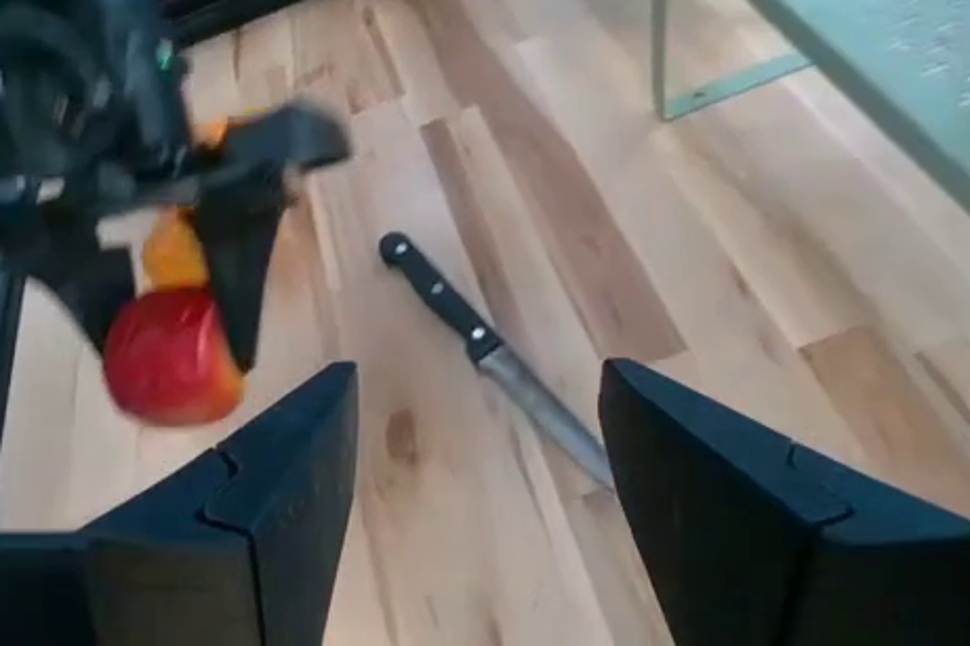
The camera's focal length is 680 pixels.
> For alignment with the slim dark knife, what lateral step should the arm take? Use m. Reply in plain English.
My estimate is 0.028 m to the right.
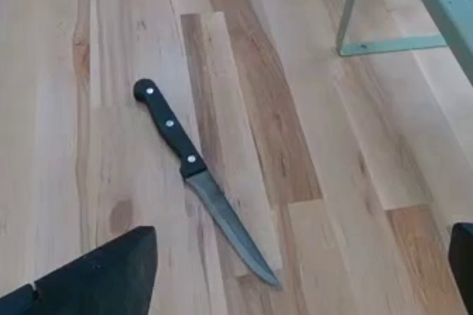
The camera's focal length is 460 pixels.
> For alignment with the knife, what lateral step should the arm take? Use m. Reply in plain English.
My estimate is 0.068 m to the left.
